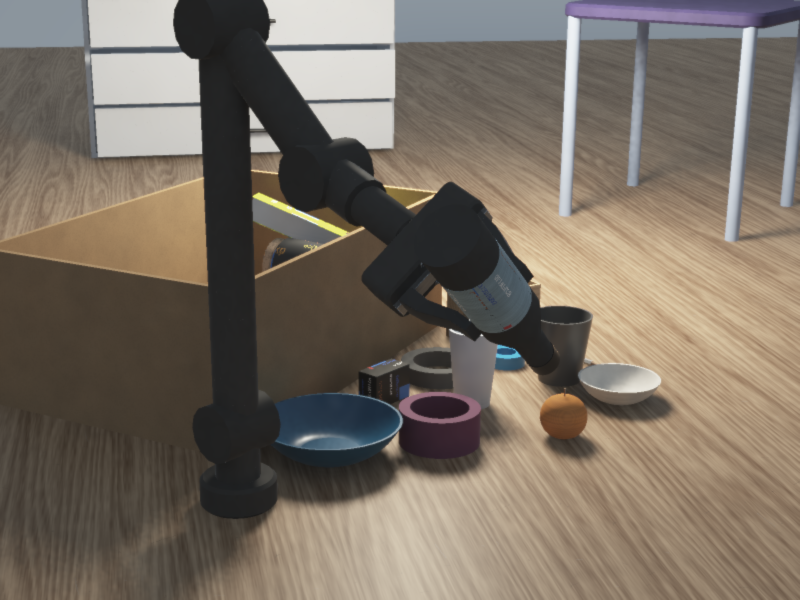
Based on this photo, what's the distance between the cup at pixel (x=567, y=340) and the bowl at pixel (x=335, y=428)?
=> roughly 1.2 ft
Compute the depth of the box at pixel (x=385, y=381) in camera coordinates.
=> roughly 5.6 ft
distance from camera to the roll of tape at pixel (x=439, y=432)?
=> roughly 5.1 ft
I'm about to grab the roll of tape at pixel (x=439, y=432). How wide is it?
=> roughly 0.3 ft
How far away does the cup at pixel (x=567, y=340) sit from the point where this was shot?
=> roughly 5.8 ft
